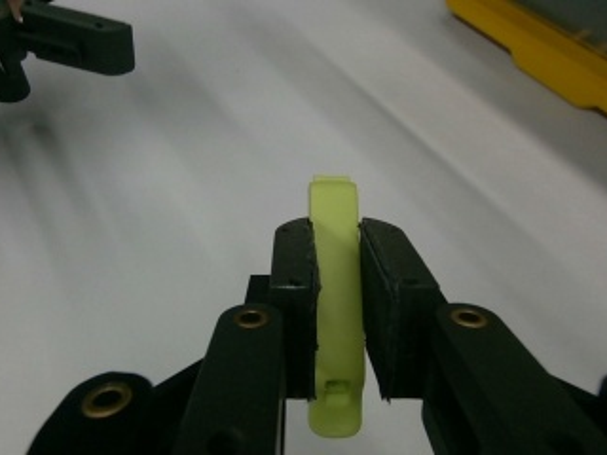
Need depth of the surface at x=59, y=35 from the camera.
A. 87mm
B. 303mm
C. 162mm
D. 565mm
C

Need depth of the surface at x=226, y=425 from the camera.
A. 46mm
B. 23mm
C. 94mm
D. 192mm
A

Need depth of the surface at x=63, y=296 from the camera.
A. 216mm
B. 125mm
A

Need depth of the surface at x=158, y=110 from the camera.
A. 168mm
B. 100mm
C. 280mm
C

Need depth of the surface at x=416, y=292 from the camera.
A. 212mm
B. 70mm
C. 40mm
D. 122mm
B

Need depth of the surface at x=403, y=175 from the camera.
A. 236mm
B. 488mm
A

